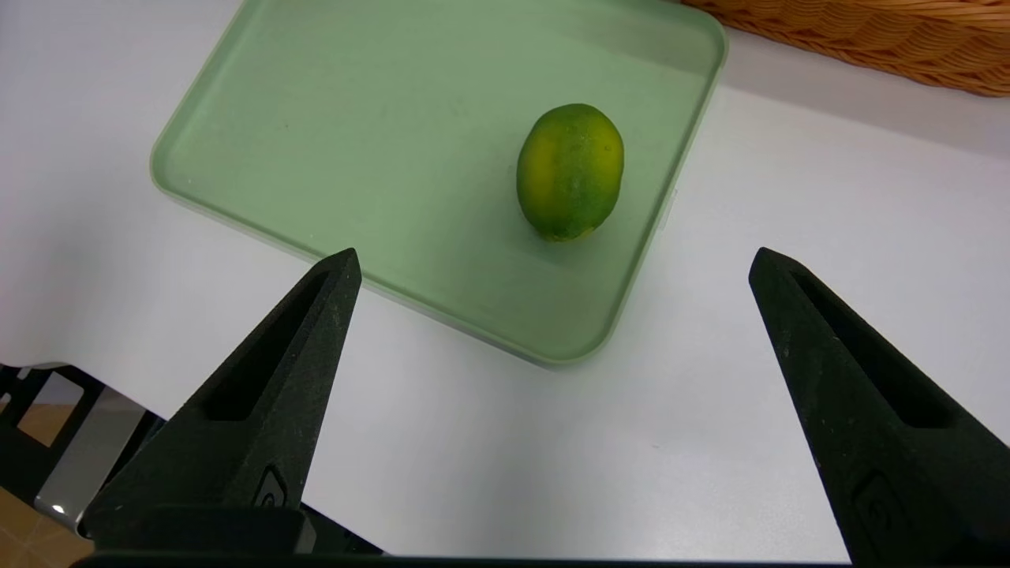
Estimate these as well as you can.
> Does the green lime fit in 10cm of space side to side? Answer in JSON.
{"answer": true}
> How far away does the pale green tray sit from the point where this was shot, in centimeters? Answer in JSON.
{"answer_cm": 38.3}
